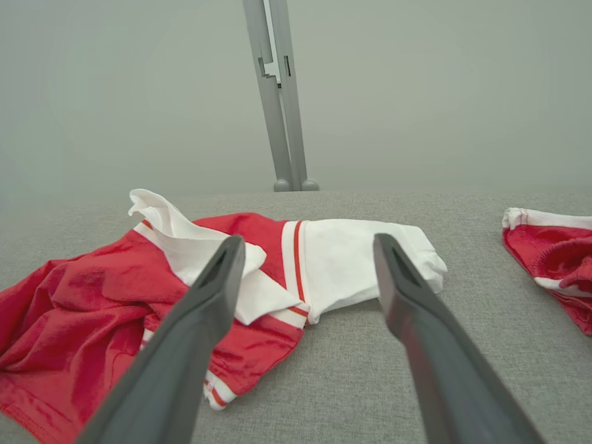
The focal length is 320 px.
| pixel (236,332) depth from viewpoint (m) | 0.214 |
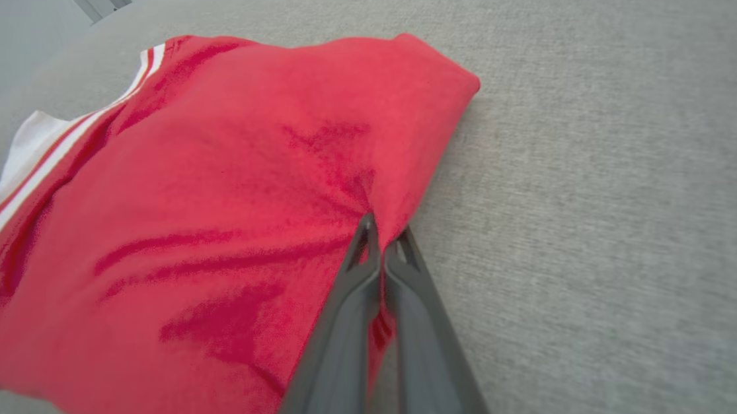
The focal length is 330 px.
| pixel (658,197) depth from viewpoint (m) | 0.107 |
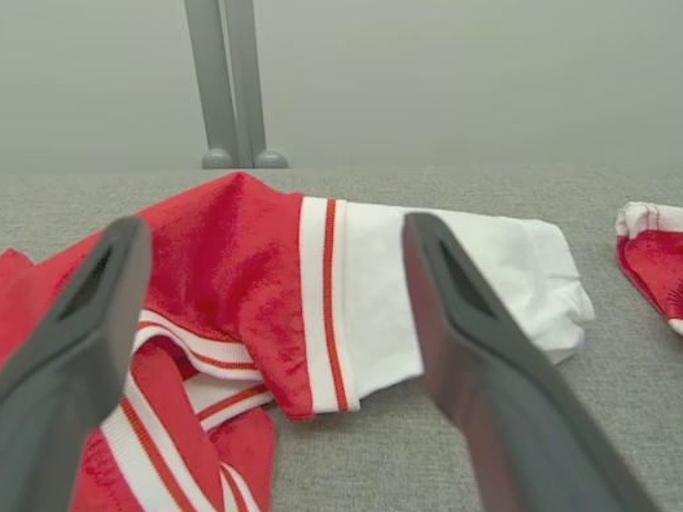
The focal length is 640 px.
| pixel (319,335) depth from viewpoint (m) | 0.263 |
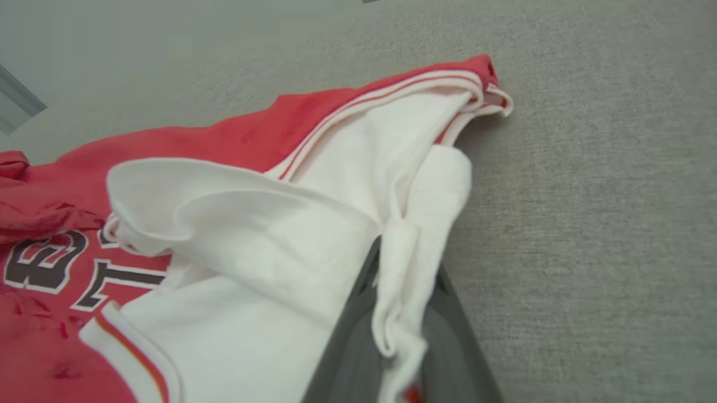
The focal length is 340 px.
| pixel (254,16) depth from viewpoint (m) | 0.693 |
